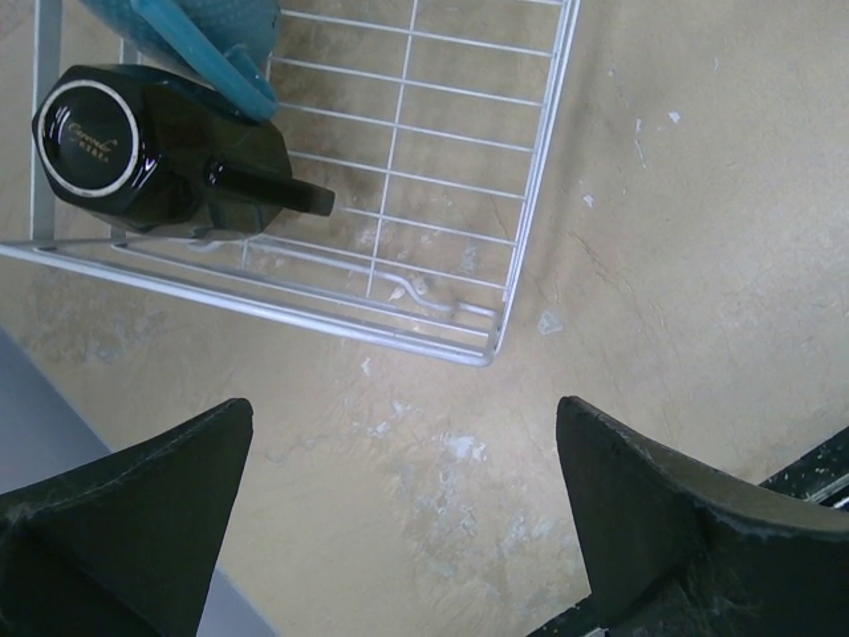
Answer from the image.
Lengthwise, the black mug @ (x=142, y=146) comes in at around 12.3 cm.
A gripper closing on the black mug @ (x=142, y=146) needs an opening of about 7.9 cm.
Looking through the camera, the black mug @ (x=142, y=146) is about 21.1 cm away.
